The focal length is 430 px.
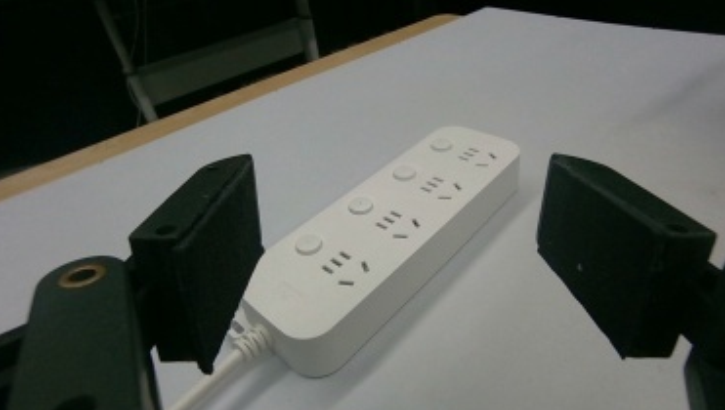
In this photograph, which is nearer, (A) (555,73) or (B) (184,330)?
(B) (184,330)

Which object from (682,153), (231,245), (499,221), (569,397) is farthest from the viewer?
(682,153)

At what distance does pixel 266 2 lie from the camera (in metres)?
1.919

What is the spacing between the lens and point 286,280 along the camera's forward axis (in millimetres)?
227

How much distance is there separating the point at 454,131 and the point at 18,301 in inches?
12.73

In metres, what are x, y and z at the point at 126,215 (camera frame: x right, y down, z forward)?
(-0.192, 0.009, 0.348)

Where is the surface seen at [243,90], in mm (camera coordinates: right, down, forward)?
(-167, -161, 596)

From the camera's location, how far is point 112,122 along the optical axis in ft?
5.664

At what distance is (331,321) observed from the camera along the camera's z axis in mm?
201

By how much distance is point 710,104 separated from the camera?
1.196 feet

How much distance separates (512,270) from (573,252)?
158 mm

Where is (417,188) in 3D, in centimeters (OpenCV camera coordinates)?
(3.6, -1.1, 27.4)

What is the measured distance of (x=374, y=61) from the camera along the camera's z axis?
1.880 ft

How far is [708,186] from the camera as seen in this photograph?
282 mm

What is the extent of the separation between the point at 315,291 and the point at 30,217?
301mm

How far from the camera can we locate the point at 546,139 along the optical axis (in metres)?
0.354

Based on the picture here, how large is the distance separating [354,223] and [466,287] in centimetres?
7.5

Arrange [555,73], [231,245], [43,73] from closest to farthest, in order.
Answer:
[231,245], [555,73], [43,73]

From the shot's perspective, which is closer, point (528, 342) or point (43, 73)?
point (528, 342)

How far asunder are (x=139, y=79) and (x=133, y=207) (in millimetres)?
1584

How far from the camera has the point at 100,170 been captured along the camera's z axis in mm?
417

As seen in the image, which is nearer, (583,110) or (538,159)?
(538,159)

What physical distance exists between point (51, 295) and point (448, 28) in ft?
2.226
